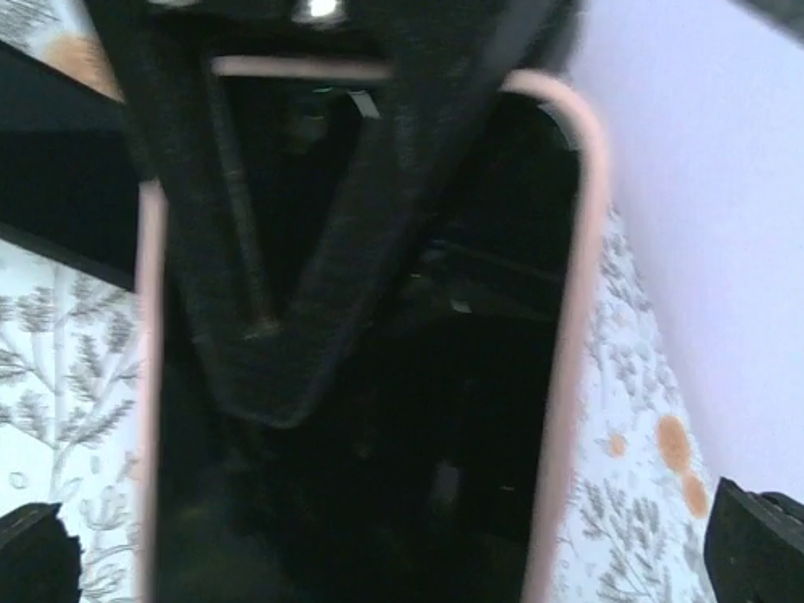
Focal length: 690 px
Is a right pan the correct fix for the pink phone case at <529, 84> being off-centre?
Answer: yes
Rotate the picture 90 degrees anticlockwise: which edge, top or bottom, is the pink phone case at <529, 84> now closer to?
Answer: top
